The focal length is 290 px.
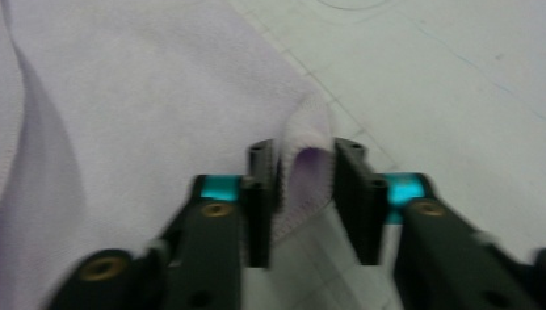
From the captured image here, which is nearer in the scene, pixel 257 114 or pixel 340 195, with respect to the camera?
pixel 340 195

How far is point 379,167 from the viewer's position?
0.375 ft

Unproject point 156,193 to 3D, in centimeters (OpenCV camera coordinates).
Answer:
(-4.6, 1.5, 11.2)

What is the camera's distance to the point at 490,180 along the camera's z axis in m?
0.106

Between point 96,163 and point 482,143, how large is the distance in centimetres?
16.3

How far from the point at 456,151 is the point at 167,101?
133mm

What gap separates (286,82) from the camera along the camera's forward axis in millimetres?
131

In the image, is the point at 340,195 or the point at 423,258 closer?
the point at 423,258

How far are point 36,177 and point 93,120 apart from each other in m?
0.037

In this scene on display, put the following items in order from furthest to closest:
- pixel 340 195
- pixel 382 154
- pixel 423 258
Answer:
pixel 382 154, pixel 340 195, pixel 423 258

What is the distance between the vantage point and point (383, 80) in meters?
0.131

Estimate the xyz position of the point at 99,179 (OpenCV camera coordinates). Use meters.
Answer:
(-0.074, 0.010, 0.120)

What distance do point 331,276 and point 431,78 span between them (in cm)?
9.8

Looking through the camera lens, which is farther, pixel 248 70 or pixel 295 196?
pixel 248 70

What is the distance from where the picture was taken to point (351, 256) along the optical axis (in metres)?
0.101

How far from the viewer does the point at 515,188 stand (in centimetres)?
10.4

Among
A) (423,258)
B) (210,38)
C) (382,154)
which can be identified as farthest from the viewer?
(210,38)

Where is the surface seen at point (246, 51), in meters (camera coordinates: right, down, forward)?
(-0.014, -0.054, 0.150)

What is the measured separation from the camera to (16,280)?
3.92 inches

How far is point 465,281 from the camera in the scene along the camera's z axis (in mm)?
50

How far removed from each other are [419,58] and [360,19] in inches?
1.48

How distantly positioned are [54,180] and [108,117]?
0.039 m

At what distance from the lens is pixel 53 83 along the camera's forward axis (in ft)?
0.547
